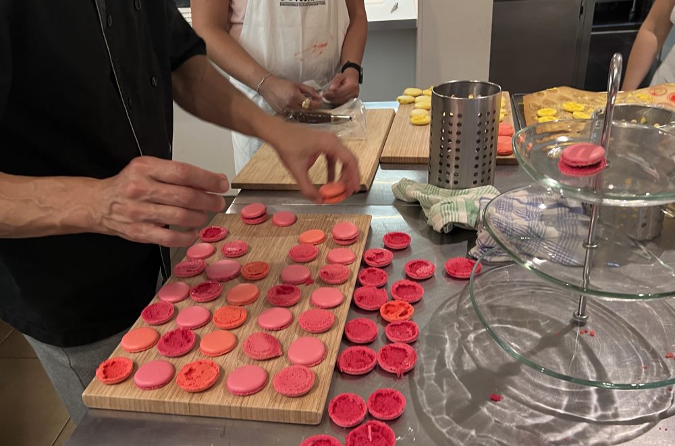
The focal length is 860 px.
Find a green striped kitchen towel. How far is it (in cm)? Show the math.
Pixel: (445, 203)
Edge pixels: (391, 190), (479, 211)
Size in the image = sqrt((479 - 391)^2 + (211 - 190)^2) = 90 px
Physical size: about 13.5 cm
Depth = focal length * physical size / size in the image = 860 * 13.5 / 90 = 129.0 cm
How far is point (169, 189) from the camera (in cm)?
96.6
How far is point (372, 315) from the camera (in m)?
1.116
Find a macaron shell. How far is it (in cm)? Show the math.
Pixel: (581, 169)
Edge pixels: (558, 169), (606, 165)
Size in the image = sqrt((606 - 558)^2 + (169 - 165)^2) = 48 px
Physical size: about 5.5 cm
Depth = focal length * physical size / size in the image = 860 * 5.5 / 48 = 98.5 cm
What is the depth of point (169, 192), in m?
0.965
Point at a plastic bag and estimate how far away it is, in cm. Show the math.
Pixel: (347, 126)
Edge pixels: (282, 116), (365, 117)
Size in the image = sqrt((365 - 282)^2 + (117 - 116)^2) = 83 px
Physical size: about 16.1 cm
Depth = focal length * physical size / size in the image = 860 * 16.1 / 83 = 166.8 cm
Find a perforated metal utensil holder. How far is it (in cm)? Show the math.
Pixel: (464, 134)
Edge pixels: (457, 188), (470, 80)
Size in the image = sqrt((470 - 457)^2 + (188 - 80)^2) = 109 px
Physical size: about 16.9 cm
Depth = focal length * physical size / size in the image = 860 * 16.9 / 109 = 133.3 cm
